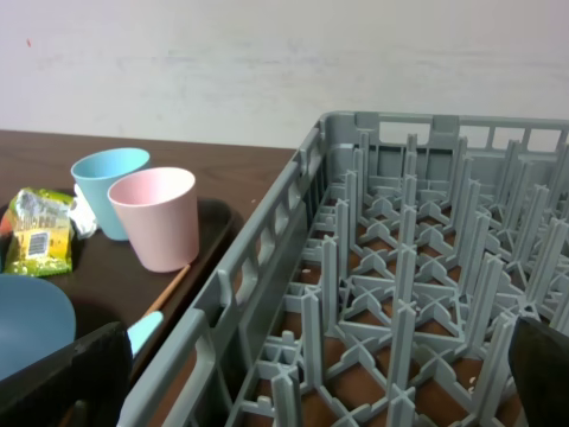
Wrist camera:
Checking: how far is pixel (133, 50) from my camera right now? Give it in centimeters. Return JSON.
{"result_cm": 64.6}
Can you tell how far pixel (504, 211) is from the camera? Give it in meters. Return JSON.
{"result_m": 0.413}
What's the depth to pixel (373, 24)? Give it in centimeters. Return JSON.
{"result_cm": 51.1}
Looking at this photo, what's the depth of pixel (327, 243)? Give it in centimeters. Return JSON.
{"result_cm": 25.8}
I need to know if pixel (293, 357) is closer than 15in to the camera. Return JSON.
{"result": true}
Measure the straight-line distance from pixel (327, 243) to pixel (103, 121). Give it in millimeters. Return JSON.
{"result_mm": 635}
